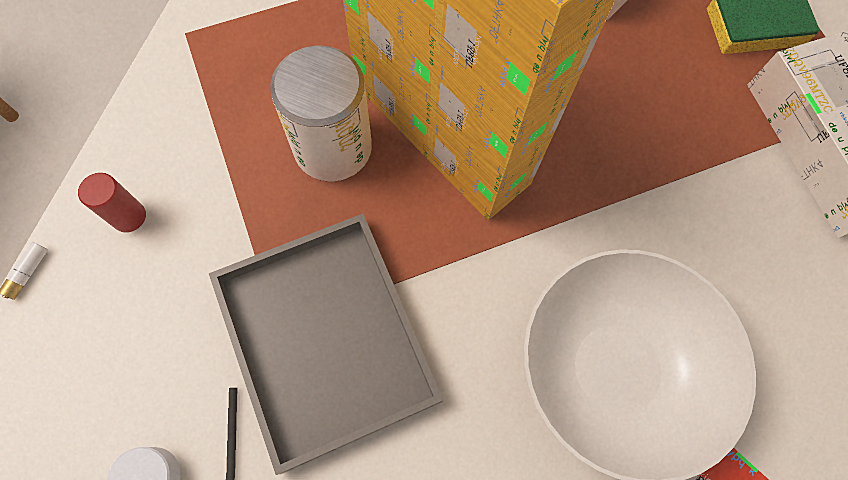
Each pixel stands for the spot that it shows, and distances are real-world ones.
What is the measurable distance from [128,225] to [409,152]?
0.260m

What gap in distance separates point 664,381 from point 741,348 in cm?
6.8

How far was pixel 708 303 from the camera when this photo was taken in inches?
19.83

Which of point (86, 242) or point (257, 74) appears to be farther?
point (257, 74)

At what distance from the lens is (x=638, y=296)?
0.531 metres

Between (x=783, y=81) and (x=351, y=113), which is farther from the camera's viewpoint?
(x=783, y=81)

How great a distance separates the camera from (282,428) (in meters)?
0.499

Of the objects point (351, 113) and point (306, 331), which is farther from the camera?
point (306, 331)

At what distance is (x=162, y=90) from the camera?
0.606m

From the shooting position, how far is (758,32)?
0.611m

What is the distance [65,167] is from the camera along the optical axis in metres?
1.335

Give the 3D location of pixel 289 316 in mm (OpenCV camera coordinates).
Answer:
(-115, 66, 529)

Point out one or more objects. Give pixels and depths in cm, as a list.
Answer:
- bowl (640, 366): 52.5 cm
- battery (22, 271): 52.9 cm

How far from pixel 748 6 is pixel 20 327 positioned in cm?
74.5

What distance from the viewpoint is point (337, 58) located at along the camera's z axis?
19.29 inches

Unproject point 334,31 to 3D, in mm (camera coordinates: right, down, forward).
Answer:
(-91, -213, 630)

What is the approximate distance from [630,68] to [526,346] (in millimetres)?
323

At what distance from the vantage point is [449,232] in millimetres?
561
